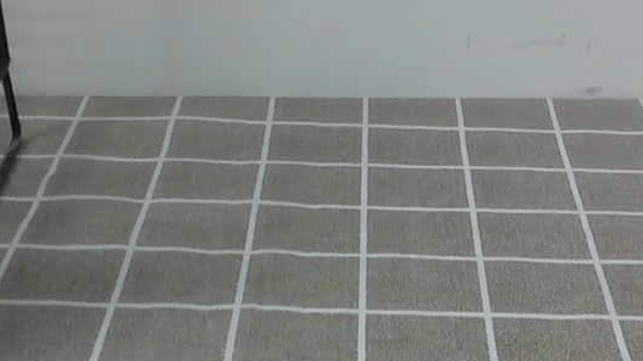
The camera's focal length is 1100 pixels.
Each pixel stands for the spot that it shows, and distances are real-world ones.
Q: Can you estimate how far the spot at (x=495, y=260) is from the spot at (x=497, y=153)? Answer in a sentence.
A: In the real scene, the spot at (x=497, y=153) and the spot at (x=495, y=260) are separated by 0.099 m, point to point.
Q: which one is more distant the spot at (x=142, y=233) or the spot at (x=495, y=5)
Answer in a sentence.
A: Between the spot at (x=142, y=233) and the spot at (x=495, y=5), the object deeper in the scene is the spot at (x=495, y=5).
Q: Could you check which is nearer to the camera, the spot at (x=454, y=151) or the spot at (x=495, y=260)? Answer in a sentence.
A: Between the spot at (x=454, y=151) and the spot at (x=495, y=260), the one more in the foreground is the spot at (x=495, y=260).
Q: Need depth of the spot at (x=605, y=87) from the camera. Answer in a sentence.
A: The spot at (x=605, y=87) has a depth from the camera of 0.589 m.
Q: Range to the spot at (x=359, y=16)? Tell me briefly.
A: The spot at (x=359, y=16) is at a depth of 0.567 m.
